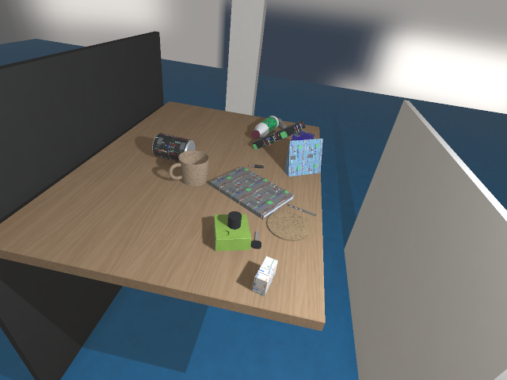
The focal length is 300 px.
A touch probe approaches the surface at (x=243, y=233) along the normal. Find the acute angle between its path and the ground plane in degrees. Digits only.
90
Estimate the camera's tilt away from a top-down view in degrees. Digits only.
56
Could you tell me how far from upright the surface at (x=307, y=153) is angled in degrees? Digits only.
17
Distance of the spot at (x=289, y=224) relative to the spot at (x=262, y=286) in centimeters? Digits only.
21.9
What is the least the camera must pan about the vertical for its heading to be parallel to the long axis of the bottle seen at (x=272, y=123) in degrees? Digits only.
23
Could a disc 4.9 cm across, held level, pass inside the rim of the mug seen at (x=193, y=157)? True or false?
True.
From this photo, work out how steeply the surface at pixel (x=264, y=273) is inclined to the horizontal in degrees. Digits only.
0
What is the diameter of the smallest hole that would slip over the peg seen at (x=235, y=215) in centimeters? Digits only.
3.0
